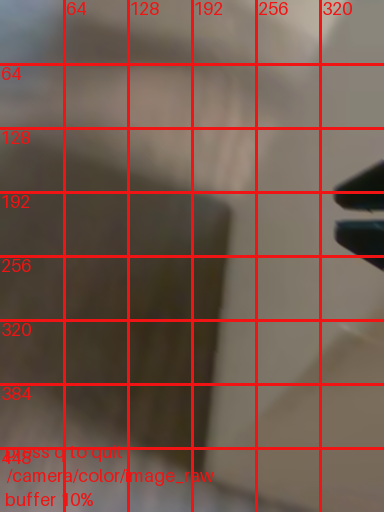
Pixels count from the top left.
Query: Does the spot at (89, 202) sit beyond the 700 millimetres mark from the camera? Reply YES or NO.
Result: NO
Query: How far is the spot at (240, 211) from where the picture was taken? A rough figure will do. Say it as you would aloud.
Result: Three hundred eight millimetres
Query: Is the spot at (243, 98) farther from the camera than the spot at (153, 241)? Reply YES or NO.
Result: YES
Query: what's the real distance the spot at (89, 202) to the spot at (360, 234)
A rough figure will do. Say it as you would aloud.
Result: Two hundred eight millimetres
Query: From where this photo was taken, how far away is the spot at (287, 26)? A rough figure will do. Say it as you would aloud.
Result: Eight hundred sixty-seven millimetres
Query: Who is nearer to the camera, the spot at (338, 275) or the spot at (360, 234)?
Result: The spot at (360, 234)
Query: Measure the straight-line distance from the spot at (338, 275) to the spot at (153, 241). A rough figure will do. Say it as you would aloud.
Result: One hundred fifty-one millimetres
